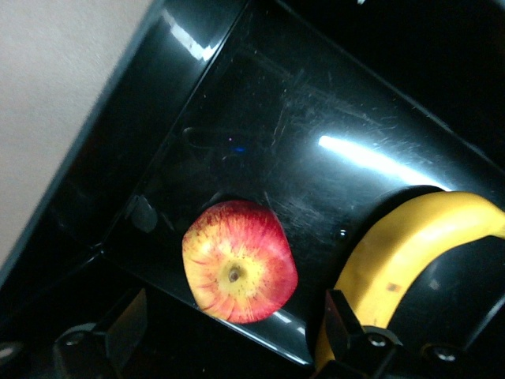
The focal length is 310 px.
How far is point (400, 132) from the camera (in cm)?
22.5
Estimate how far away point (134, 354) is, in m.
0.183
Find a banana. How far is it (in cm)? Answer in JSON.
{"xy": [439, 221], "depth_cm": 20.1}
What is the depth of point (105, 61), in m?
0.207
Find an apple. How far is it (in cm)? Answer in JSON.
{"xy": [239, 264], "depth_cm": 16.7}
